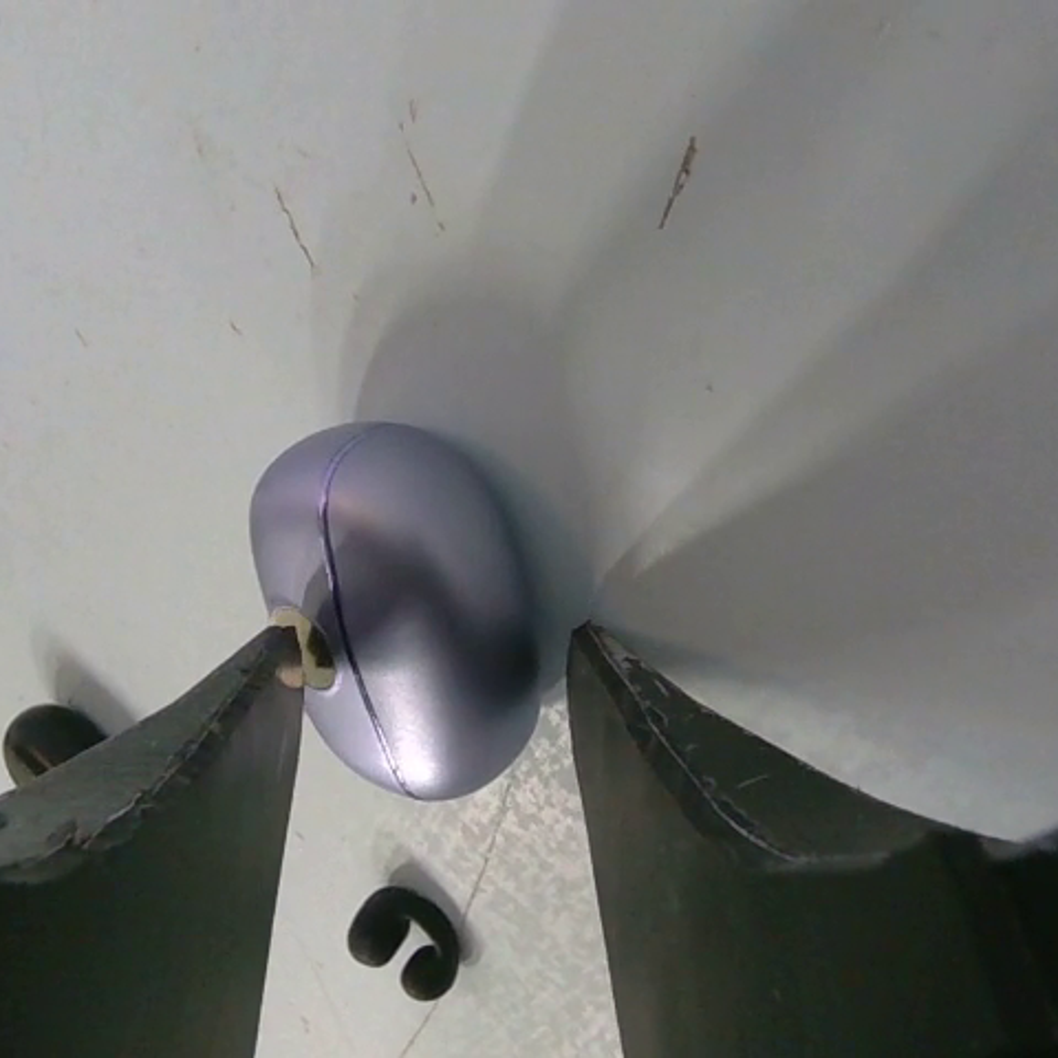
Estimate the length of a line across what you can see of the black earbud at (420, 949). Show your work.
True size ≈ 2.5 cm
Opposite edges: (362, 909), (455, 973)
Size in the image = √((455 − 362)² + (973 − 909)²) = 113 px
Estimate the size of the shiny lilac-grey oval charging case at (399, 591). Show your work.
True size ≈ 6.0 cm
Opposite edges: (337, 428), (474, 789)
Size in the image = √((474 − 337)² + (789 − 428)²) = 386 px
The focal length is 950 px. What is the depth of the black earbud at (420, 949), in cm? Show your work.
Distance = focal length × true size ÷ size in the image = 950 × 2.5 ÷ 113 = 21.0 cm
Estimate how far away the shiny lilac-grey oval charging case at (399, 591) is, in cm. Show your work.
Distance = focal length × true size ÷ size in the image = 950 × 6.0 ÷ 386 = 14.8 cm
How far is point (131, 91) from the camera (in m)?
0.16
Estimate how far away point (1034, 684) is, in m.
0.11
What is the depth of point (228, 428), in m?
0.19
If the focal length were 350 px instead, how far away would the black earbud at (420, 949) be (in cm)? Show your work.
Distance = focal length × true size ÷ size in the image = 350 × 2.5 ÷ 113 = 7.7 cm
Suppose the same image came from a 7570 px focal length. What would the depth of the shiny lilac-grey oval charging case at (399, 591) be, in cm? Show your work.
Distance = focal length × true size ÷ size in the image = 7570 × 6.0 ÷ 386 = 117.7 cm
